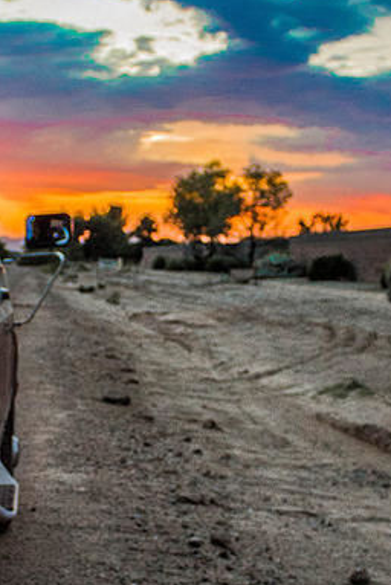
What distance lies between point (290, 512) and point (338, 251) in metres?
38.1

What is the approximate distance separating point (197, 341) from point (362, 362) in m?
5.24

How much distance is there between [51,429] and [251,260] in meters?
53.9

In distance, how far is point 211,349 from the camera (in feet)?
58.2

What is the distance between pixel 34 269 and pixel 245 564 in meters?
57.1

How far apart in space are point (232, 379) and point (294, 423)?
331 centimetres

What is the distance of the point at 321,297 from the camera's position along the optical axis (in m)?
24.6

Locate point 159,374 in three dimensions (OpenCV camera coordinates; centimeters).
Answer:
(-47, 108, 1426)

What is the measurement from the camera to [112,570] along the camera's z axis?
5.82 meters

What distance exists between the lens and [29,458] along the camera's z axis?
8510mm

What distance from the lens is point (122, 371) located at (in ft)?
46.3

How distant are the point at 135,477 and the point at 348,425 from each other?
3343 mm

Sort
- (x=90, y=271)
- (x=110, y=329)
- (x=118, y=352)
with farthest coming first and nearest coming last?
(x=90, y=271) → (x=110, y=329) → (x=118, y=352)

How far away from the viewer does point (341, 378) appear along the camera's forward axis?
1346 cm

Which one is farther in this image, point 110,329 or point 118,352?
point 110,329

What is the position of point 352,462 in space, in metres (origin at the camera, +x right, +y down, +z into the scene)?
(1.29, 1.41, 9.18)

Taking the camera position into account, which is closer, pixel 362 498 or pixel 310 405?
pixel 362 498

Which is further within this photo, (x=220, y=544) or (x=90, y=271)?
(x=90, y=271)

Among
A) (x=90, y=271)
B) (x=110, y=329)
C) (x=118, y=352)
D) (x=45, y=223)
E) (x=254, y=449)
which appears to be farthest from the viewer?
(x=90, y=271)

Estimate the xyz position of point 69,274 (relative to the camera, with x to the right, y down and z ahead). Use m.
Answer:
(-6.63, -0.96, 57.51)

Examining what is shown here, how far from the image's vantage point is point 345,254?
42148 millimetres

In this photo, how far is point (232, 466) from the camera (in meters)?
8.71

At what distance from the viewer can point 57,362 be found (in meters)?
14.7
